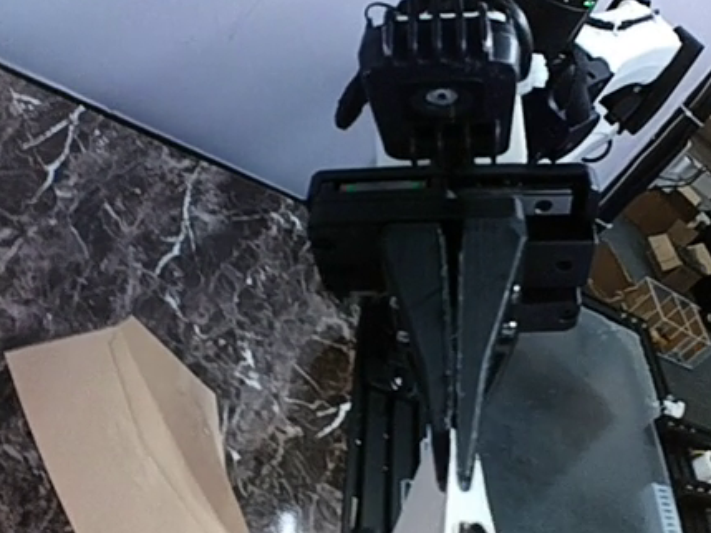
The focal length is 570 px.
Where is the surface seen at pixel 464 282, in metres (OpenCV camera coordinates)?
(0.032, 0.005, 0.167)

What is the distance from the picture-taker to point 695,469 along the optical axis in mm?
734

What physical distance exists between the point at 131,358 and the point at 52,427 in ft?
0.327

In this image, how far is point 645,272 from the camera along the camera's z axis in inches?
116.20

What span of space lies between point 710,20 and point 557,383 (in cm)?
52.0

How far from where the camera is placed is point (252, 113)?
720 mm

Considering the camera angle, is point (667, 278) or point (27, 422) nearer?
point (27, 422)

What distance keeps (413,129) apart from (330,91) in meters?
0.521

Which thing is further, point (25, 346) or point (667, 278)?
point (667, 278)

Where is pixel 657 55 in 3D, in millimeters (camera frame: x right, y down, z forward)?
(236, -167, 383)

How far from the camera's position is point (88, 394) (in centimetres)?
42.6

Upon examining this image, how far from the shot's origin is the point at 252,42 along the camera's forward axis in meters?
0.654

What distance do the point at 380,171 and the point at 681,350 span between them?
115.99 inches

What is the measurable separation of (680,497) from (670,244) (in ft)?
9.562

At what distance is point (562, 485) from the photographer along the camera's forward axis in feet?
1.973

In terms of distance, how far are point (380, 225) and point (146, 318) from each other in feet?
1.267

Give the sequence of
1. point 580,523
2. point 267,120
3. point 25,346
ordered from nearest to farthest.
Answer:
1. point 25,346
2. point 580,523
3. point 267,120

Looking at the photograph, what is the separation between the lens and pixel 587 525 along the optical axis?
1.887 ft

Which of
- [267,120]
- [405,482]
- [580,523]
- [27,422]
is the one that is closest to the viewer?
[27,422]

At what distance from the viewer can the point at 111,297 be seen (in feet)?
1.645

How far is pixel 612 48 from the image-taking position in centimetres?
33.4

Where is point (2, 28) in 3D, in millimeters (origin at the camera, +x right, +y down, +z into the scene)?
(-504, -324, 648)

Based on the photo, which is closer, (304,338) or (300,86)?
(304,338)
